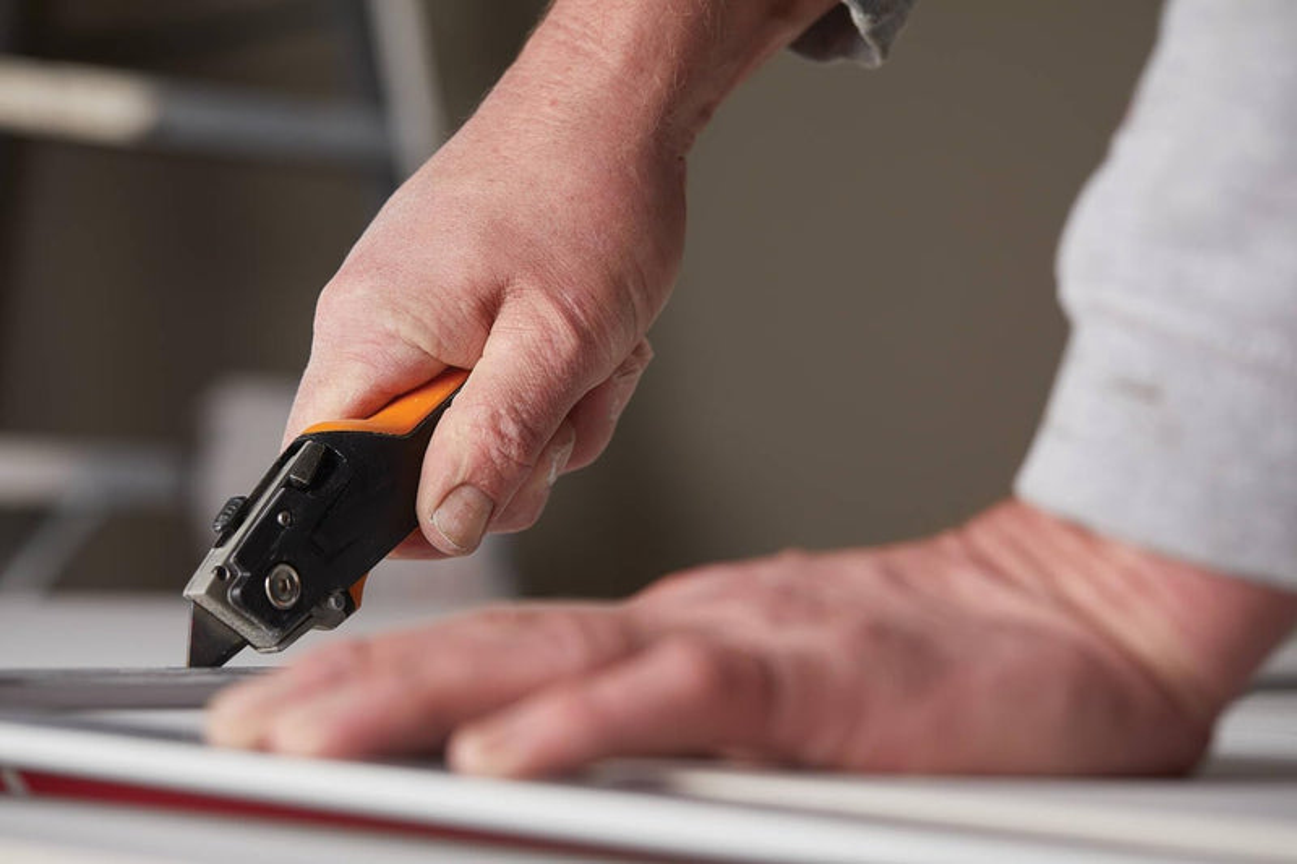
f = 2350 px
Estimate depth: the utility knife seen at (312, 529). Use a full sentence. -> The utility knife seen at (312, 529) is at a depth of 20.6 inches.
